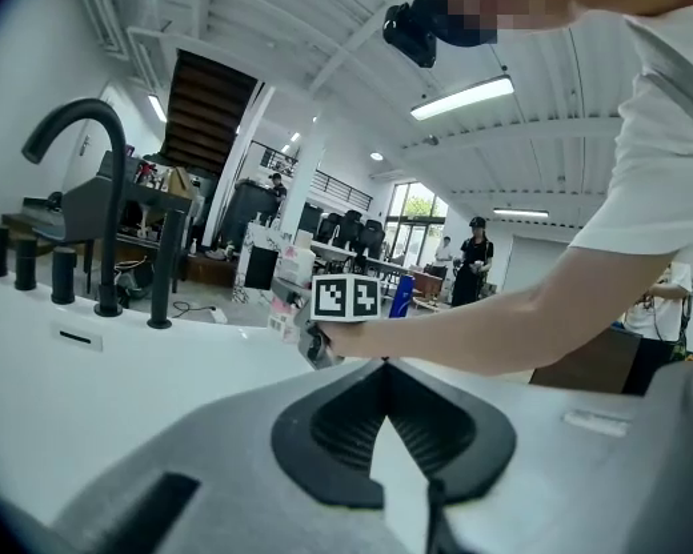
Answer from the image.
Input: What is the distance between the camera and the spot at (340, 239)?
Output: 3.168m.
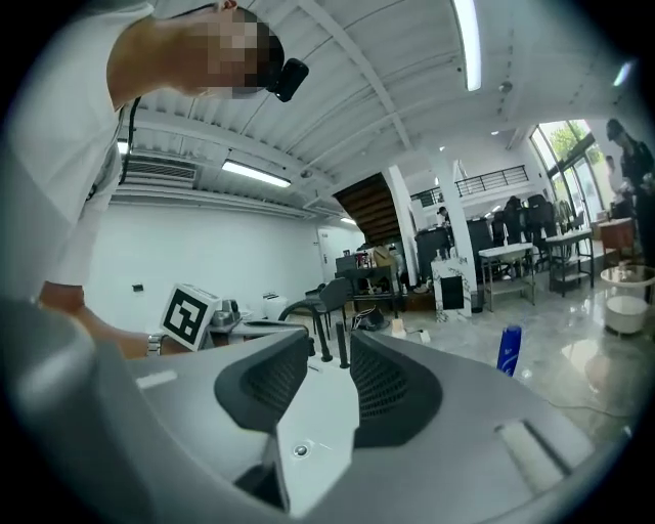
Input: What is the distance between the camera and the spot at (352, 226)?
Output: 5.998m.
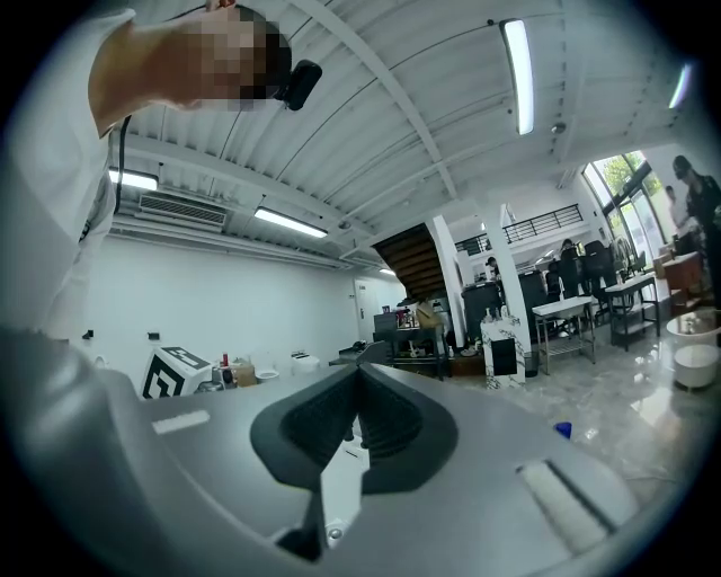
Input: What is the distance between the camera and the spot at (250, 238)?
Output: 3.027m.
